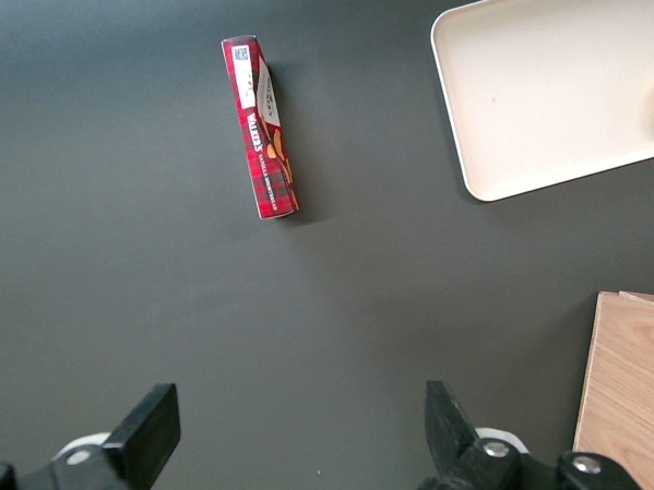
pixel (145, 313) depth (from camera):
614 millimeters
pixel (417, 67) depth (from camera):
586 millimeters
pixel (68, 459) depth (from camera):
102 millimeters
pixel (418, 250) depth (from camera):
605 millimeters
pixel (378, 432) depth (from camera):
625 millimeters
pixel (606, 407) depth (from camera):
554 millimeters
